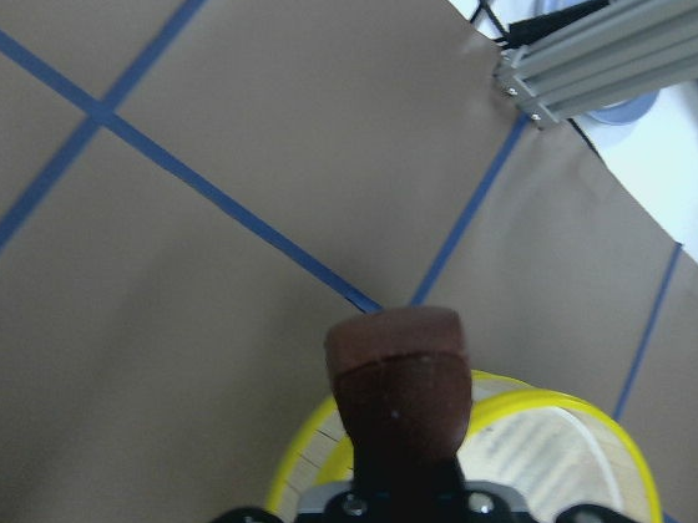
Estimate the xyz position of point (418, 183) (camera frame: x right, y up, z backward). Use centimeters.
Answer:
(5.2, 5.9, -43.6)

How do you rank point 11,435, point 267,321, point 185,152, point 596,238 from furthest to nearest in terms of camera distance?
1. point 596,238
2. point 267,321
3. point 185,152
4. point 11,435

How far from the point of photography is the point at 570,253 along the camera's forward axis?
51.9 cm

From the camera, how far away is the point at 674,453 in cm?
59.6

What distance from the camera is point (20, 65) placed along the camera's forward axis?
0.308 metres

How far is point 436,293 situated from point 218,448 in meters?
0.194

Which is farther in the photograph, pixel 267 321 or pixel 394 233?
pixel 394 233

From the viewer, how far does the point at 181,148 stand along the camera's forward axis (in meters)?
0.350

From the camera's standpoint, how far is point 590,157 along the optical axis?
0.533m

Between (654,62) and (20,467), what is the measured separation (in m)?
0.440

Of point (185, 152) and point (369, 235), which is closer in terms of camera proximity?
point (185, 152)

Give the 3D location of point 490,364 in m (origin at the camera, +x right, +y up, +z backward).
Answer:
(0.116, -0.084, -0.473)

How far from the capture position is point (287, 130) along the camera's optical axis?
383 mm

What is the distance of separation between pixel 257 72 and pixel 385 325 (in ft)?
0.928

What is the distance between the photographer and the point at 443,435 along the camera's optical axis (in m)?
0.130

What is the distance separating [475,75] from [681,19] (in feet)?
0.527

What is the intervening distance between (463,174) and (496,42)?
0.118 meters

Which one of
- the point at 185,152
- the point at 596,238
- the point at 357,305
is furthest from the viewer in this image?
the point at 596,238

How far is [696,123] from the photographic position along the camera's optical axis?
2.072 feet

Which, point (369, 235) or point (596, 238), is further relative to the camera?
point (596, 238)

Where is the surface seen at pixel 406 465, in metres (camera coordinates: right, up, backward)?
(0.013, -0.047, -0.134)

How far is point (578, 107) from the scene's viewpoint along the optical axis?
438 mm

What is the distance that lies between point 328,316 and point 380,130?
0.141 metres
